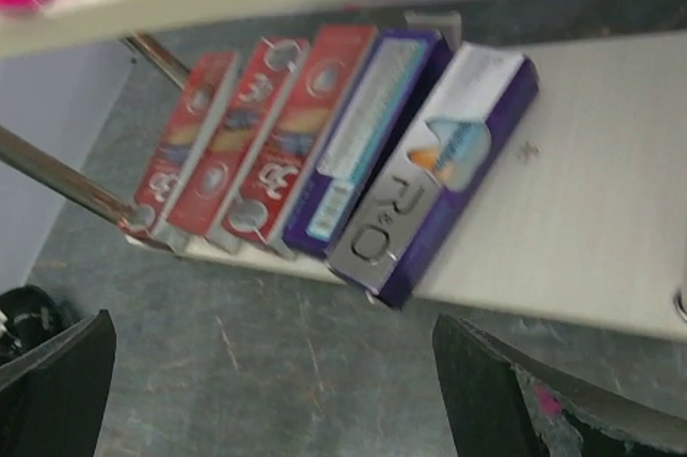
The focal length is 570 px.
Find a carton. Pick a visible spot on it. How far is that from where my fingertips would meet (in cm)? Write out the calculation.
Where the fingertips would meet: pixel (273, 329), depth ~ 14.9 cm
Carton: pixel (437, 168), depth ~ 37.2 cm
Ahead = object depth - fingertip depth = 37.2 - 14.9 = 22.3 cm
Right of the fingertips ~ 10.4 cm
Down from the fingertips ~ -7.4 cm
Distance = sqrt(ahead**2 + right**2 + down**2) = sqrt(22.3**2 + 10.4**2 + (-7.4)**2) = 25.7 cm
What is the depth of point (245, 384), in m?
0.515
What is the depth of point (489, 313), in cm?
42.5
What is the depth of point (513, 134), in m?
0.398
